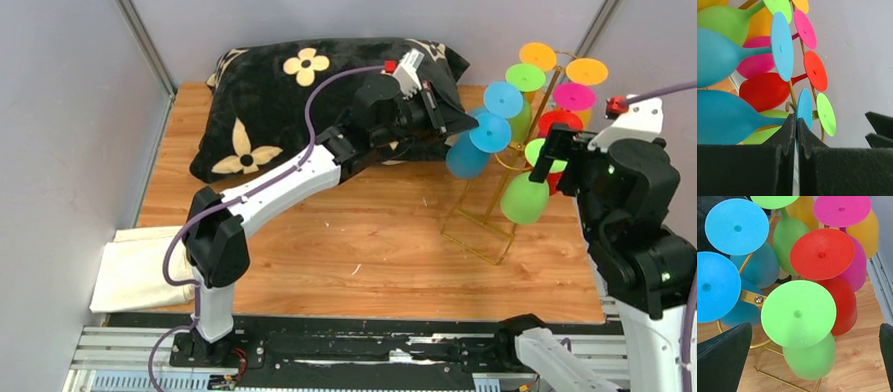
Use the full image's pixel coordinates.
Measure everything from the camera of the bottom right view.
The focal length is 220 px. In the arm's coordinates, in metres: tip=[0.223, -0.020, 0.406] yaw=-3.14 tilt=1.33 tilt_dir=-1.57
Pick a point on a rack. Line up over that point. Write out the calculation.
Rack: at (787, 382)
Spot straight below the gripper: (816, 365)
Gap right in the image ≈ -0.073 m
Gap up in the image ≈ 0.003 m
Image right, in the arm's axes = (cos(yaw), sin(yaw)) = (cos(-3.14), sin(-3.14)) = (-1.000, -0.002)
Image up, in the arm's axes = (-sin(yaw), cos(yaw)) = (0.002, -1.000)
Move = gap right * image right + gap up * image up = -0.073 * (-1.000, -0.002) + 0.003 * (0.002, -1.000) = (0.073, -0.003) m
New position = tip + move = (0.223, -0.020) + (0.073, -0.003) = (0.296, -0.023) m
Length of the move = sqrt(0.073^2 + (-0.003)^2) = 0.073 m
Already lined up (within 0.02 m)? 0.073 >= 0.02, so no
